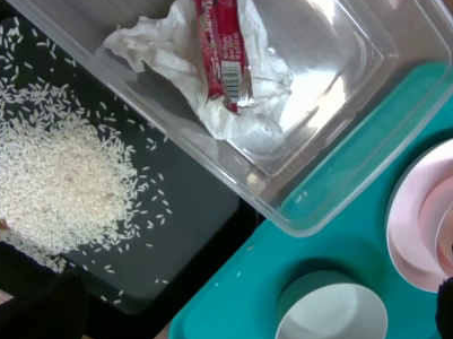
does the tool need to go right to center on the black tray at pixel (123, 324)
no

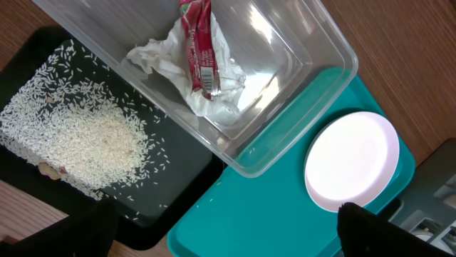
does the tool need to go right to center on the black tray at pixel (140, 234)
no

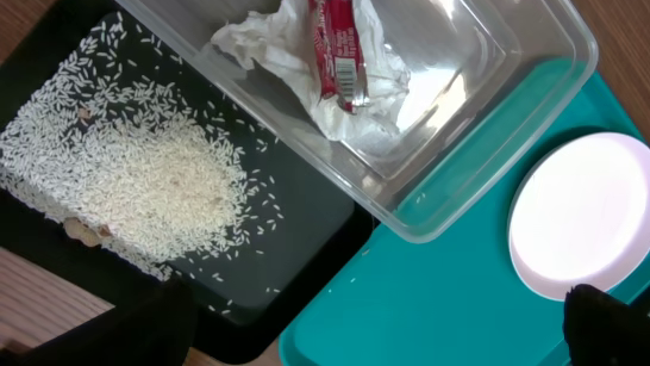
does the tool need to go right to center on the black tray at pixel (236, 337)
no

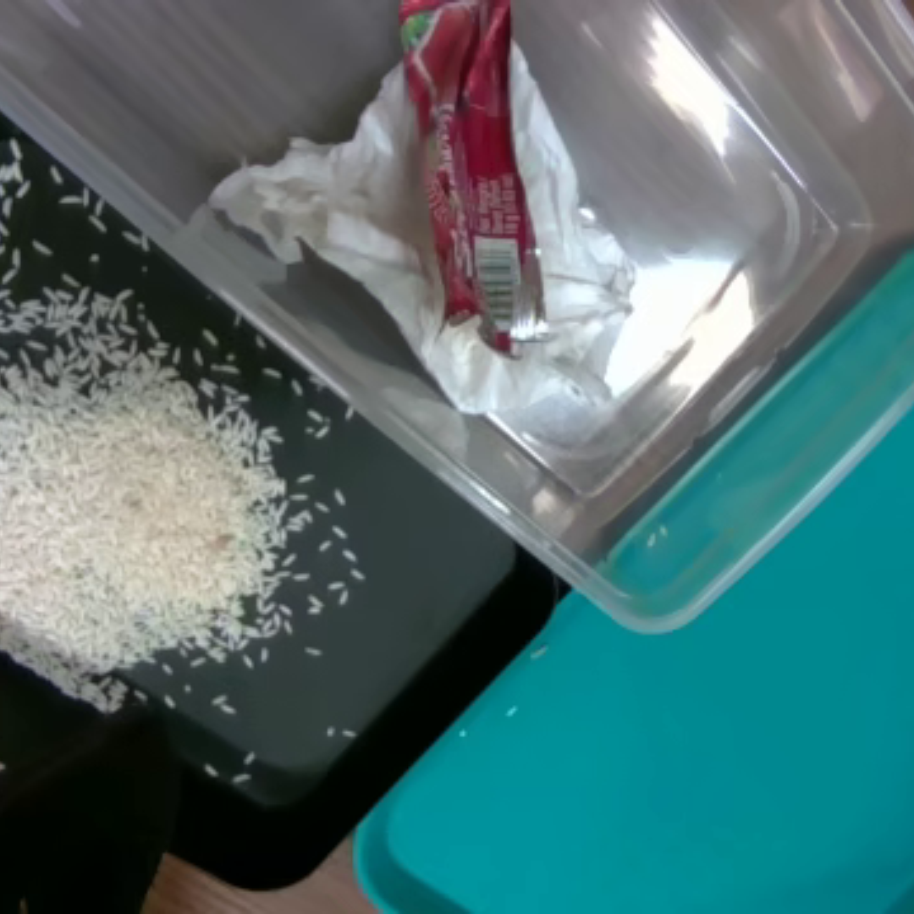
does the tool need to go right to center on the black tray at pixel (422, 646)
no

